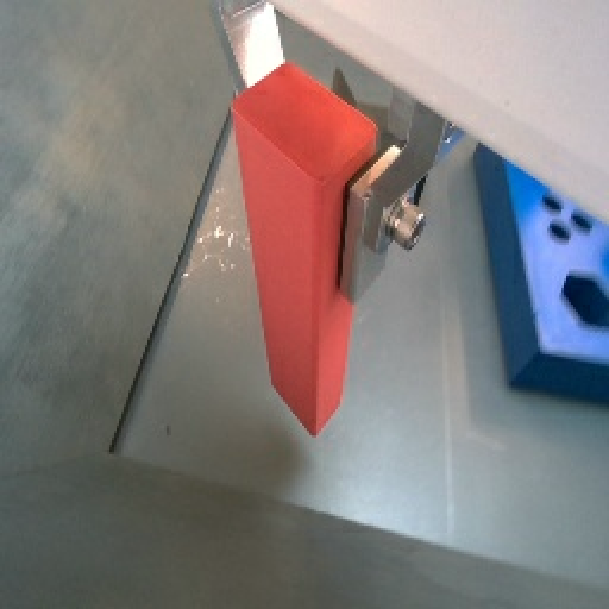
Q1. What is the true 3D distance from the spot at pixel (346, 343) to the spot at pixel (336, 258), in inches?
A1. 2.4 in

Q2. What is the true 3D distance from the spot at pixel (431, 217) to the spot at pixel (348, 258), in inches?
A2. 11.8 in

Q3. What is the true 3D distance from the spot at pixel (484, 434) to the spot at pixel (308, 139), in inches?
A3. 10.4 in

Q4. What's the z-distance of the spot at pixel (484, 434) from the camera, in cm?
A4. 29.6 cm

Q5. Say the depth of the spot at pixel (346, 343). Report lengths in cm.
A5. 18.7 cm

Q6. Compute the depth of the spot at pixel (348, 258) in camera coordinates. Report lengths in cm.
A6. 12.7 cm

